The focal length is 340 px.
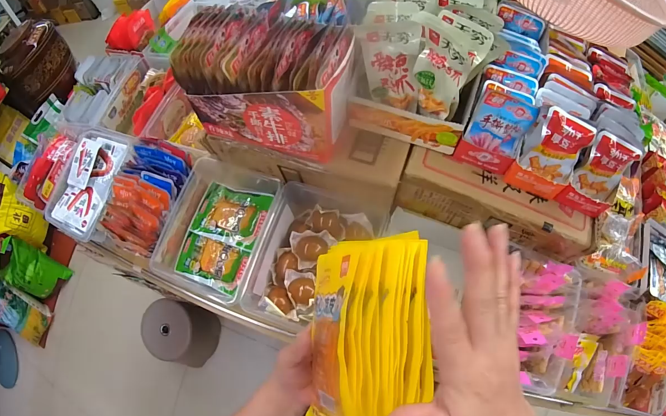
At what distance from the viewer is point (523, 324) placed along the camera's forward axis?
415mm

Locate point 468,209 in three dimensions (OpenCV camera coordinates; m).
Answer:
(0.178, -0.001, 0.430)

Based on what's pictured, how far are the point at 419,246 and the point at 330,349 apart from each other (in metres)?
0.114

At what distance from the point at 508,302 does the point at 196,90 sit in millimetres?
380

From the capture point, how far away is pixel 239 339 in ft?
3.815

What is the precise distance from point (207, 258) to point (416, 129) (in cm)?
36.9

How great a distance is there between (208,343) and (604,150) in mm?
1333

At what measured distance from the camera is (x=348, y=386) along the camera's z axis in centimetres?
24.5

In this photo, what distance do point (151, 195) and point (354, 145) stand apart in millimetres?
313

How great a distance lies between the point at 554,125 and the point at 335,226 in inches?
13.24

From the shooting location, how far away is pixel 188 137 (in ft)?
1.916

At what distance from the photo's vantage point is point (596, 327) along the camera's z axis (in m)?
0.402

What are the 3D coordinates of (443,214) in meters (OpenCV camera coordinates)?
(0.157, 0.007, 0.472)

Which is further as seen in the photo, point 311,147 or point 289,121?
point 311,147

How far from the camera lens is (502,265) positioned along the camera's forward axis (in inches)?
7.98

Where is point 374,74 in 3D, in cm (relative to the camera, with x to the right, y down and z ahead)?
(4.4, -15.1, 36.7)

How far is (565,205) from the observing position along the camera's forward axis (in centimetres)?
38.7

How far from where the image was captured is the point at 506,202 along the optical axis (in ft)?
1.320

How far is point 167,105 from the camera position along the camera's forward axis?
57.7 cm
